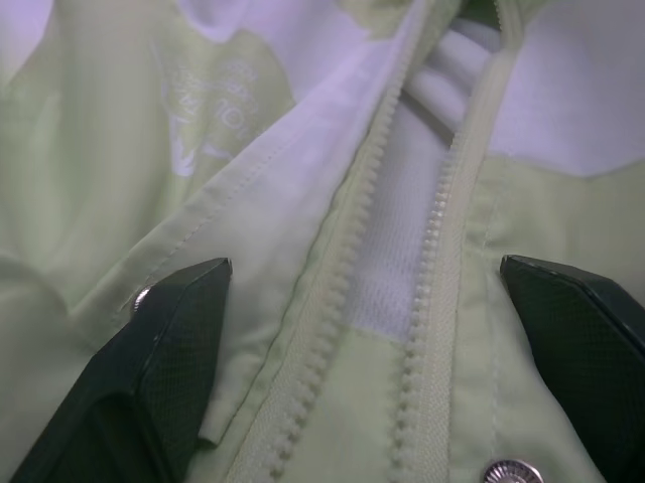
| true distance point [260, 434] to point [515, 365] | 5.5 centimeters |
| farther item, point [577, 198] vs point [169, 301] | point [577, 198] |
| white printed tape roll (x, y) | no white printed tape roll visible |
| far object point [622, 321] vs the pale green zipper teeth located at [433, 262] | the pale green zipper teeth located at [433, 262] |
